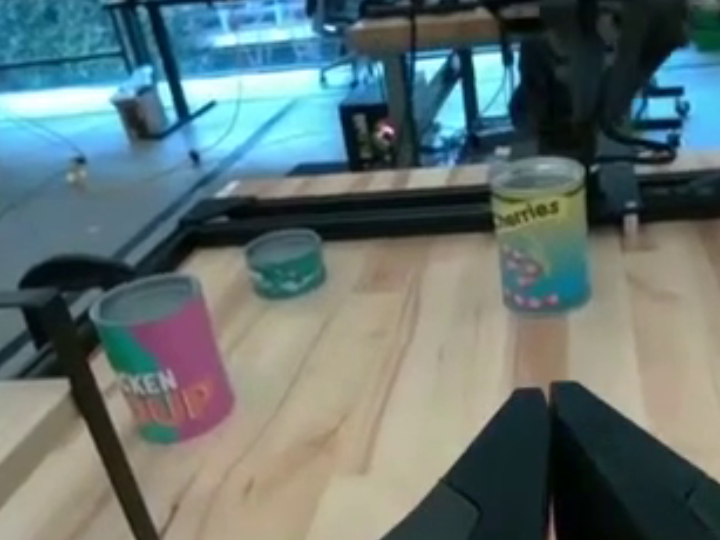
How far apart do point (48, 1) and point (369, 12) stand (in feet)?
10.761

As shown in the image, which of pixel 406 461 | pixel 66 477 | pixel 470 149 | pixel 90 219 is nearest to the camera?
pixel 406 461

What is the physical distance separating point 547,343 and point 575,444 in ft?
1.429

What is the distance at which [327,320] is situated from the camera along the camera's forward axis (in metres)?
0.591

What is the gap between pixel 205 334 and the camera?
48.1 cm

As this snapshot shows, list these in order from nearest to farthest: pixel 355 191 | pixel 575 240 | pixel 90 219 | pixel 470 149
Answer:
pixel 575 240 < pixel 355 191 < pixel 470 149 < pixel 90 219

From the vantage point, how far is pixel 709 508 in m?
0.064

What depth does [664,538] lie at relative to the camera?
0.196ft

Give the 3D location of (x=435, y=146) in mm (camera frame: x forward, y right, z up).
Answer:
(2750, 278, 444)

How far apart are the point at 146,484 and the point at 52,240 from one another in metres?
3.061

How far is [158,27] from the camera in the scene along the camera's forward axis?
4.520 m

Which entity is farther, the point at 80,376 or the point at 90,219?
the point at 90,219

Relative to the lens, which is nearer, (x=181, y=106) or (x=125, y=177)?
(x=125, y=177)

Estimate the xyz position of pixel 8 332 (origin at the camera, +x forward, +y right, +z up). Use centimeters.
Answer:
(258.7, -110.1, -20.0)

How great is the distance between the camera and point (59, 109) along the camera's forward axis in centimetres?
518.1

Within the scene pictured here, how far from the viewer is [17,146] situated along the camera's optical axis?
15.765 ft

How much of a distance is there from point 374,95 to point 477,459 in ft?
9.276

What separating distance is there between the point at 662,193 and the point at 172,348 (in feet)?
1.429

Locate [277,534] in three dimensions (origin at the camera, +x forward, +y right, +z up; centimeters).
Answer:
(39.3, -4.0, -13.4)

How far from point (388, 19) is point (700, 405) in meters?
1.786

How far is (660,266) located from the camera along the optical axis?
1.881ft

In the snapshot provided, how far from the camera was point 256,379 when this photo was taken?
0.532 meters

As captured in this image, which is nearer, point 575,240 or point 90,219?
point 575,240
